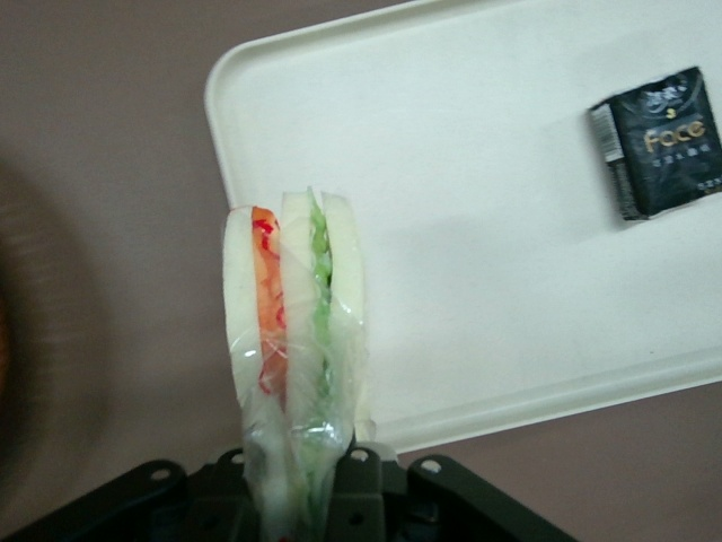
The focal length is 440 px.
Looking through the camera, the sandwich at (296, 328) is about 12.6 centimetres away.
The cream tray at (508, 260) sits 27.5 centimetres from the camera.
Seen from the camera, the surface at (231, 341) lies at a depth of 12.4 centimetres.
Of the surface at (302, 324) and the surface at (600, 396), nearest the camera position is the surface at (302, 324).
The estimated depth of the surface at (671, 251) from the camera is 27.4 centimetres.
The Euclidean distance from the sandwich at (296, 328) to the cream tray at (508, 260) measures 18.7 centimetres.
